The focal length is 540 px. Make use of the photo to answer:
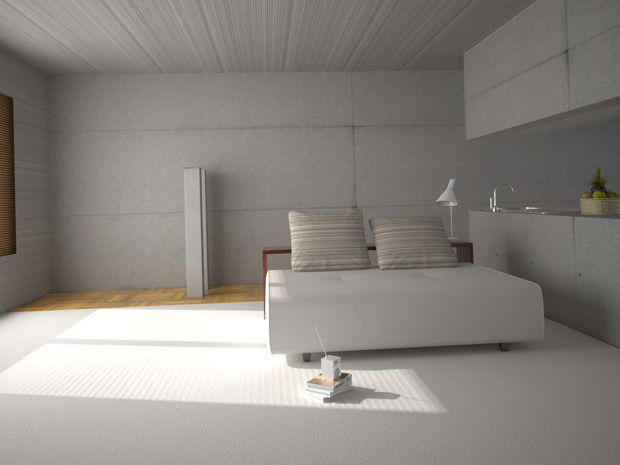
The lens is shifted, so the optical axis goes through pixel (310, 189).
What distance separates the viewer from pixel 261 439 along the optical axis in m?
2.79

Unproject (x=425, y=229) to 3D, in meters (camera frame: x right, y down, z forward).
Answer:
(1.19, 0.41, 5.49)

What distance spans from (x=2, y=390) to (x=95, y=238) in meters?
4.30

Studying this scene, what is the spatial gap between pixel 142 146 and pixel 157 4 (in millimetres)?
3097

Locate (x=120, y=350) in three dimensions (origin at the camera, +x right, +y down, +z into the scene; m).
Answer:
(-1.61, 1.37, 4.53)

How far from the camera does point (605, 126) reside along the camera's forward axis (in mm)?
8404

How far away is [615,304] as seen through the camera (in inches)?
167

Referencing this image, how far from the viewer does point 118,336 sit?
198 inches

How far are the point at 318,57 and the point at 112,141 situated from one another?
10.6ft

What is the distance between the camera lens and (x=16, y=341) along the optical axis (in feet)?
16.3

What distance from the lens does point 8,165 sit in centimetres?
666

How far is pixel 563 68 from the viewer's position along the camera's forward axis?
4887 millimetres

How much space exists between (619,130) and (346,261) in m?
5.73

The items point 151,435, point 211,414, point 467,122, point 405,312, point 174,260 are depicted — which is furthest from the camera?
point 174,260

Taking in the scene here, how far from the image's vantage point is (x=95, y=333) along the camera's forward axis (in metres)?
5.15

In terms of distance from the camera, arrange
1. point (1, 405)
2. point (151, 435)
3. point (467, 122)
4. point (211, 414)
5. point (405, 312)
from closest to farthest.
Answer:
1. point (151, 435)
2. point (211, 414)
3. point (1, 405)
4. point (405, 312)
5. point (467, 122)

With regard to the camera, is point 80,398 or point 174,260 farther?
point 174,260

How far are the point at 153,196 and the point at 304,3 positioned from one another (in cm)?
394

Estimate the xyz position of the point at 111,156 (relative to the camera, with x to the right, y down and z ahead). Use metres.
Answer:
(-2.89, -0.48, 7.80)

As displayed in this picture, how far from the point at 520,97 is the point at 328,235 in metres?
2.55

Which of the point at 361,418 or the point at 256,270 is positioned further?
the point at 256,270

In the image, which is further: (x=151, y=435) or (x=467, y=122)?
(x=467, y=122)

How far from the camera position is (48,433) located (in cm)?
294
